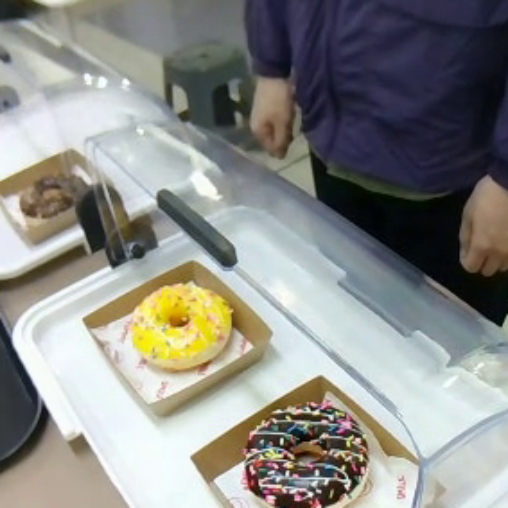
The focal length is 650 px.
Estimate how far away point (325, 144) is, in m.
0.78
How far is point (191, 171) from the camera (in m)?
0.52
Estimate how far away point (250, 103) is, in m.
2.56
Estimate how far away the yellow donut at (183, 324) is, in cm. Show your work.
True size ≈ 9.0 cm
Opposite edges: (133, 326), (230, 326)
Size in the image = 230 − 133 = 97 px
Depth = focal length × true size / size in the image = 650 × 9.0 / 97 = 60.3 cm
